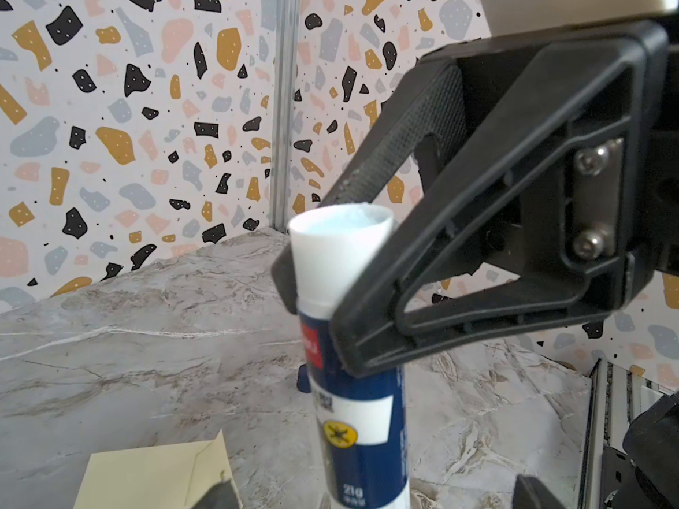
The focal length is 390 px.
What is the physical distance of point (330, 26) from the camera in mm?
773

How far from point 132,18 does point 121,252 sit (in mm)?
328

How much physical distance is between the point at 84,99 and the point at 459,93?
2.034ft

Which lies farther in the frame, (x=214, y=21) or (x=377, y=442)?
(x=214, y=21)

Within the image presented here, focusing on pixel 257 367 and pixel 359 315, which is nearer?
pixel 359 315

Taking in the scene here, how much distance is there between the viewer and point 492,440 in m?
0.450

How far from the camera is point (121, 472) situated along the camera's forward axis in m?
0.375

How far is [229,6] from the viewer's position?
27.98 inches

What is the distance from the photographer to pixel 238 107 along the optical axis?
31.09 inches

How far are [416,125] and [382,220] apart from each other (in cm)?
4.2

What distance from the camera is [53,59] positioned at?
548 millimetres

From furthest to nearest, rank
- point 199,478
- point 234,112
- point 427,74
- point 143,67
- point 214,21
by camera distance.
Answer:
point 234,112 > point 214,21 > point 143,67 > point 199,478 > point 427,74

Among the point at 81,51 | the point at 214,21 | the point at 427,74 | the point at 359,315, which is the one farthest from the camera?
the point at 214,21

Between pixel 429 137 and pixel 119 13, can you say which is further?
pixel 119 13

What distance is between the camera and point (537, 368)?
1.918 ft

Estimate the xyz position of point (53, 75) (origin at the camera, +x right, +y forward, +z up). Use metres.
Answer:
(-0.360, 0.554, 0.210)

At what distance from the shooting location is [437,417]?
473 mm

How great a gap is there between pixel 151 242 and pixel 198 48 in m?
0.318

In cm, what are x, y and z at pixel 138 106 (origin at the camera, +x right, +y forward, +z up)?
(-30.2, 64.7, 20.8)

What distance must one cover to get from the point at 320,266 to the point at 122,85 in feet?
2.159

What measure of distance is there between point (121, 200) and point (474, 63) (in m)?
0.672

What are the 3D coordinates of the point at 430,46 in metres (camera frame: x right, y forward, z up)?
(0.162, 0.683, 0.333)

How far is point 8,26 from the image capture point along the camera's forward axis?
0.508 m
